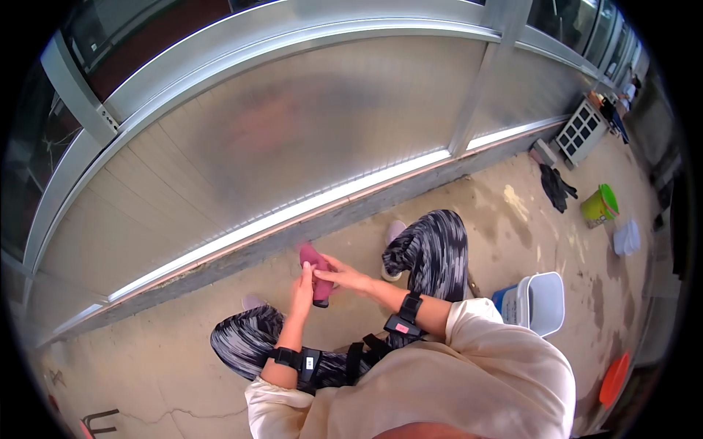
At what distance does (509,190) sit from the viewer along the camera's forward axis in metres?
0.983

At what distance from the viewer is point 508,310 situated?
645 millimetres

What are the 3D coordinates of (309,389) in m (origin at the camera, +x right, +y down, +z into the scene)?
(-0.069, 0.338, 0.359)

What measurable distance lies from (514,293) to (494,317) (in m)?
0.429

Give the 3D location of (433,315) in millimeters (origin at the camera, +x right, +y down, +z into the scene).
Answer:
(168, 175, 375)

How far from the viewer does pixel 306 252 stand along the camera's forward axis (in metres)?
0.533

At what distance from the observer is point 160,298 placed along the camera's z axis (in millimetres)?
744

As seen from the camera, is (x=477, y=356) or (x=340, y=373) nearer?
(x=477, y=356)

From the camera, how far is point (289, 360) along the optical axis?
347 millimetres

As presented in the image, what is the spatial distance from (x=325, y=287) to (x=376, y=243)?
470 mm

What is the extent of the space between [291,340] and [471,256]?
82.8cm

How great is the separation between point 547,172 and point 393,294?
1399 millimetres

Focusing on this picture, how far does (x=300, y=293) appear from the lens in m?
0.433

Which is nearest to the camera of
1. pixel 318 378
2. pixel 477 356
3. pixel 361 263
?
pixel 477 356

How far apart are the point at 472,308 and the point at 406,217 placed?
2.084 ft

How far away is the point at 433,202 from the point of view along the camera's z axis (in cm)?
98.3

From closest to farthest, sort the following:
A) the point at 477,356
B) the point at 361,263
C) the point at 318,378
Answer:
1. the point at 477,356
2. the point at 318,378
3. the point at 361,263

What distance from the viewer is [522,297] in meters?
0.564

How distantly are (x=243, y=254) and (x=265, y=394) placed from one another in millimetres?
550

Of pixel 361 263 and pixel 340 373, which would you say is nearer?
pixel 340 373

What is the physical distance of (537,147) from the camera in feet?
3.414

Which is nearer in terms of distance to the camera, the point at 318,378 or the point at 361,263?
the point at 318,378

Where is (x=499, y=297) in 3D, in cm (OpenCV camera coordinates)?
(63.6, 30.7, 72.4)
